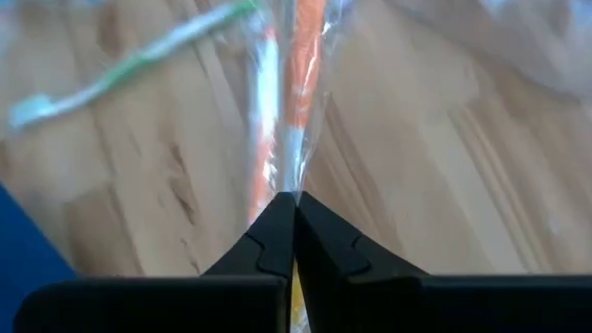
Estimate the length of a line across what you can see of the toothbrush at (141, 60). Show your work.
Actual size ≈ 18.6 cm
Edge pixels: (11, 123), (257, 5)
Size in pixels = √((257 - 11)² + (123 - 5)²) = 273 px
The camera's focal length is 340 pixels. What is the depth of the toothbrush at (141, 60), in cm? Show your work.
Distance from the camera = focal length × actual size / size in pixels = 340 × 18.6 / 273 = 23.2 cm
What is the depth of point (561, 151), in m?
0.165
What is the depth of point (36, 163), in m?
0.221
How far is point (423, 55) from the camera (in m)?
0.187
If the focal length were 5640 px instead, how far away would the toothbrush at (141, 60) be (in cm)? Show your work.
Distance from the camera = focal length × actual size / size in pixels = 5640 × 18.6 / 273 = 384.3 cm
